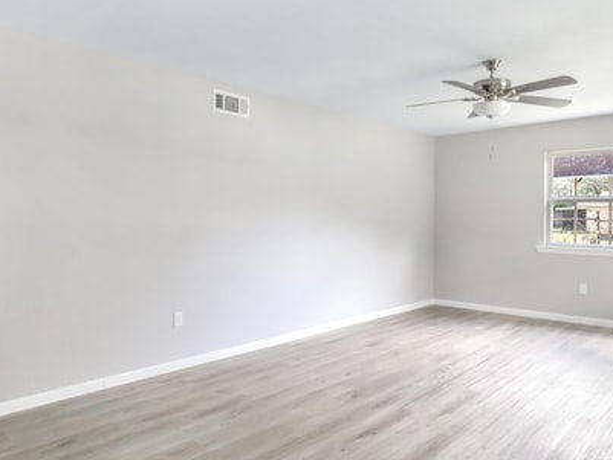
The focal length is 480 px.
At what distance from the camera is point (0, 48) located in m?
3.03

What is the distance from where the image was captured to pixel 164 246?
393cm

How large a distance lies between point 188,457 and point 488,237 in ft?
16.9

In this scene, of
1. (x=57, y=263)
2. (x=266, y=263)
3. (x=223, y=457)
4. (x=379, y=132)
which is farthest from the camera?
(x=379, y=132)

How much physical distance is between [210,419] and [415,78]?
123 inches

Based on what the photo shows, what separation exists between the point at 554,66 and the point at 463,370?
8.46 feet

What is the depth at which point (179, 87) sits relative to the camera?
397 cm

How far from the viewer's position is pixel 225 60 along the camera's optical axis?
12.0ft

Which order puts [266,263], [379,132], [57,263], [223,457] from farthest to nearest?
1. [379,132]
2. [266,263]
3. [57,263]
4. [223,457]

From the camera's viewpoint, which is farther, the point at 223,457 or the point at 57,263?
the point at 57,263

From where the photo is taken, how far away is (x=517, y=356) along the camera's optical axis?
451 cm

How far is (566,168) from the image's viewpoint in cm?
601

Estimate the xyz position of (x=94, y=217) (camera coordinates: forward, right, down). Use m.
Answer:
(3.51, -1.56, -0.10)

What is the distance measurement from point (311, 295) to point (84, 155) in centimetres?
276

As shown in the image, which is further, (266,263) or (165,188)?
(266,263)

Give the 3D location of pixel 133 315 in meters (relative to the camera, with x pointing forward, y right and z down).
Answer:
(3.76, -1.34, 0.66)

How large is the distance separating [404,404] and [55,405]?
2.36m

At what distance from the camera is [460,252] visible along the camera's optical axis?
684cm

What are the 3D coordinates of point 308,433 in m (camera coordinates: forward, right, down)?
(2.93, 0.01, 1.20)

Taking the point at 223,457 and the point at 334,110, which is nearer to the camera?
the point at 223,457

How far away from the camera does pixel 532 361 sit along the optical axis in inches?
172

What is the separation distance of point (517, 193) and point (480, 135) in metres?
0.95

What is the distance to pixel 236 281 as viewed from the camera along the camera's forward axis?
4.49 m
